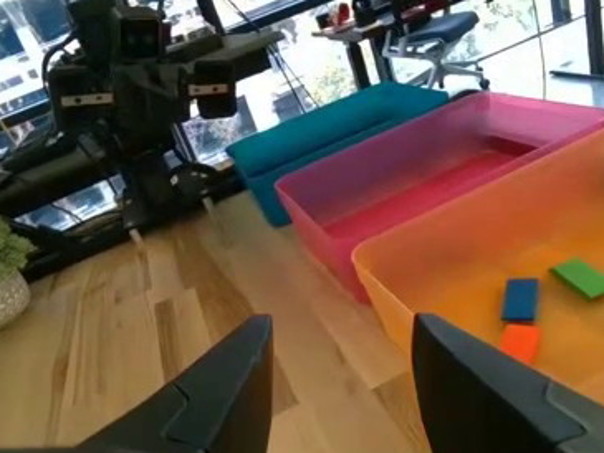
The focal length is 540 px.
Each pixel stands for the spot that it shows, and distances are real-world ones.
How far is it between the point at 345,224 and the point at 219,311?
0.164 metres

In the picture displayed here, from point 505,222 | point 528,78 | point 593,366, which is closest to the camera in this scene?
point 593,366

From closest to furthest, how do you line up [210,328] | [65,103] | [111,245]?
1. [210,328]
2. [65,103]
3. [111,245]

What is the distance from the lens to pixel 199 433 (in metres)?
0.060

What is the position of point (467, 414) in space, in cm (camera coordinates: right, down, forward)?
(2.5, 2.8, 7.9)

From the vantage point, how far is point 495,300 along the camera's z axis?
0.380 m

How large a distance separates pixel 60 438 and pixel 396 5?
2.409 m

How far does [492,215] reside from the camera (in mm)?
399

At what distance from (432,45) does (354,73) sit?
1.016 meters

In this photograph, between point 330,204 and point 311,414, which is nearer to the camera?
point 311,414

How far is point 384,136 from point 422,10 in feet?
6.945

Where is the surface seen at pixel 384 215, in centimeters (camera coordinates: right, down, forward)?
(8.5, -1.1, 55.2)

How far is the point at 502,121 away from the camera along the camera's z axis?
57.7 cm

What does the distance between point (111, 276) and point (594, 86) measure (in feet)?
11.330

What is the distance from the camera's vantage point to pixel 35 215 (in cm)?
73.5

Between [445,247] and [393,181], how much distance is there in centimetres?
20.2

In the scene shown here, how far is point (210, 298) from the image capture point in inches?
20.22

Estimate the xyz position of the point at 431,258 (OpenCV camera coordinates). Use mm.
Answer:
(95, 24, 397)

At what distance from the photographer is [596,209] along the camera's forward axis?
1.405 feet

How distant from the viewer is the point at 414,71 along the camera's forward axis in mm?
4105

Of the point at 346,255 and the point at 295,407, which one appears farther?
the point at 346,255

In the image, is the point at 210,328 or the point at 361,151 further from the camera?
the point at 361,151

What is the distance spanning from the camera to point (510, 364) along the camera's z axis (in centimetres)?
8.1
